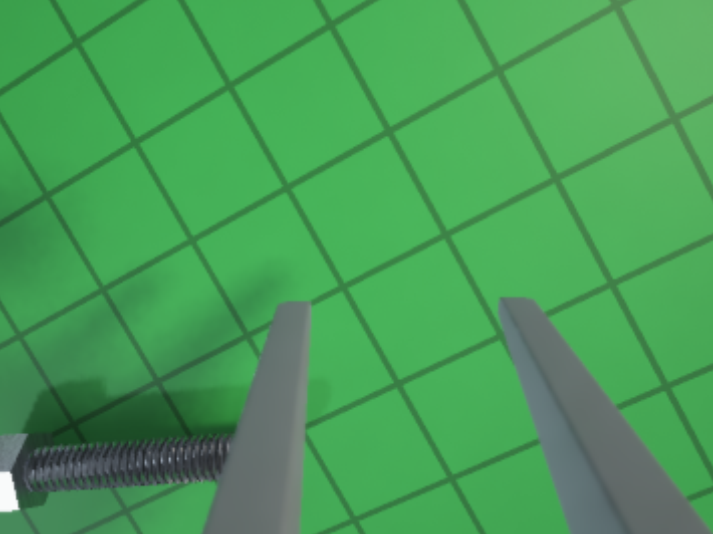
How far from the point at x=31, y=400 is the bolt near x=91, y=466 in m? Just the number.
0.041

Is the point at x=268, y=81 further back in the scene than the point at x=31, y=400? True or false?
false

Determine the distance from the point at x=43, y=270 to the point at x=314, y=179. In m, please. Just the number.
0.108

